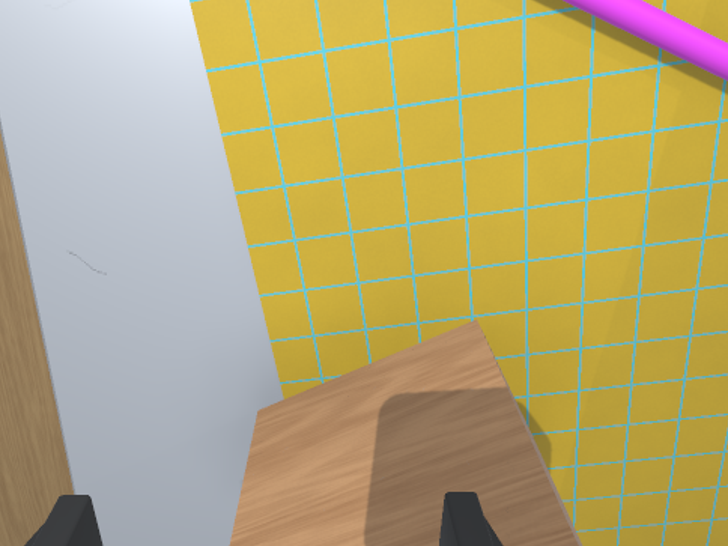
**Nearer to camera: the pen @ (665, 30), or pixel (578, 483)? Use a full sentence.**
In the comparison between the pen @ (665, 30) and pixel (578, 483), the closer to the camera is the pen @ (665, 30).

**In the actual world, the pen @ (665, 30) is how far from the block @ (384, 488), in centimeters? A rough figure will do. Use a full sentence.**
The distance of the pen @ (665, 30) from the block @ (384, 488) is about 14 centimeters.

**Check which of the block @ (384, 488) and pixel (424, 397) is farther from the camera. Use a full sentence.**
Of the pair the block @ (384, 488) and pixel (424, 397), the one farther out is pixel (424, 397).

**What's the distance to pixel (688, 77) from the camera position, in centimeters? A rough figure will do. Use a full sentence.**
Relative to the camera, pixel (688, 77) sits at a depth of 15 centimeters.

